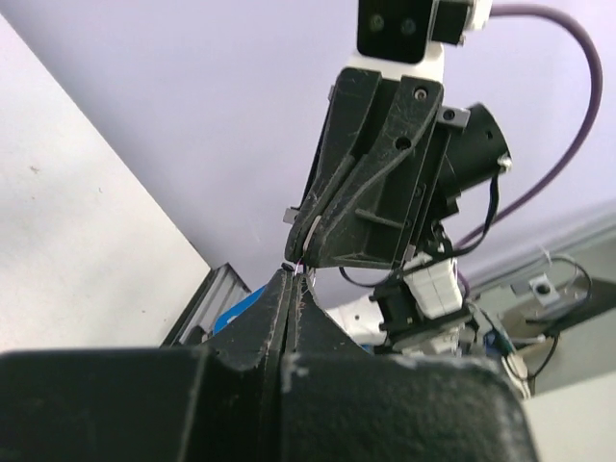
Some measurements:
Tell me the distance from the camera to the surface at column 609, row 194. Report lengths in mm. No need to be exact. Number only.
687

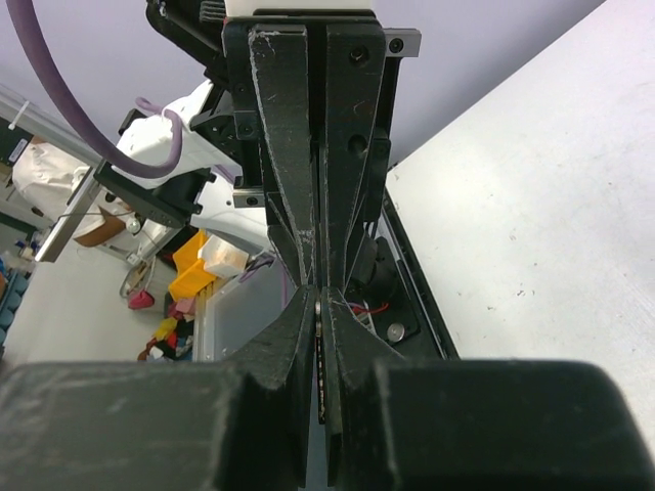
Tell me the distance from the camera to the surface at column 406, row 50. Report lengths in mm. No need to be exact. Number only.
169

